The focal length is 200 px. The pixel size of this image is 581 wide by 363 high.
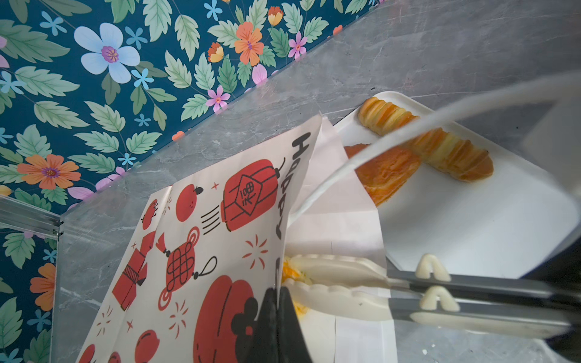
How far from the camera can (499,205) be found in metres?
0.258

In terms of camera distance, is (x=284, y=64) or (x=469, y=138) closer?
(x=469, y=138)

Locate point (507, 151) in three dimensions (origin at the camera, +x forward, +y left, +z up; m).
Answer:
(0.285, -0.321, 0.043)

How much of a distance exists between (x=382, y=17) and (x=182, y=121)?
561 mm

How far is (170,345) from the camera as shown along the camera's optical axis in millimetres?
138

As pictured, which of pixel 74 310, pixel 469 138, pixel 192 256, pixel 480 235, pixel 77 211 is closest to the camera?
pixel 192 256

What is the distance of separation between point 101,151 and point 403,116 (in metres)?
0.600

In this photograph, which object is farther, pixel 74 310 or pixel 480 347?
pixel 74 310

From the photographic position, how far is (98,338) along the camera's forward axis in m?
0.220

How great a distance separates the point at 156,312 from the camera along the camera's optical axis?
0.556ft

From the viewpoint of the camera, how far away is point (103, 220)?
0.419 meters

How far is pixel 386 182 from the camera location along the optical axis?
270 millimetres

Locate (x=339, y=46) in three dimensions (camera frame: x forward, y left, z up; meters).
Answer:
(0.498, -0.149, 0.316)

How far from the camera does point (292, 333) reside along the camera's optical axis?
0.067m

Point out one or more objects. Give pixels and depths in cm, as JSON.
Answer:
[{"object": "darker bun", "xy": [386, 176], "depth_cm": 27.1}, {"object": "white rectangular tray", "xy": [471, 226], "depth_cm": 25.5}, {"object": "ridged long roll", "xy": [441, 147], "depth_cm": 28.4}, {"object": "paper bag", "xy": [205, 251], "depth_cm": 16.2}]

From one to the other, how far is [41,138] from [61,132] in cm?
3.1

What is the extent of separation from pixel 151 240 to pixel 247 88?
0.418 m

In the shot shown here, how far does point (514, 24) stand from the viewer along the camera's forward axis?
0.395m
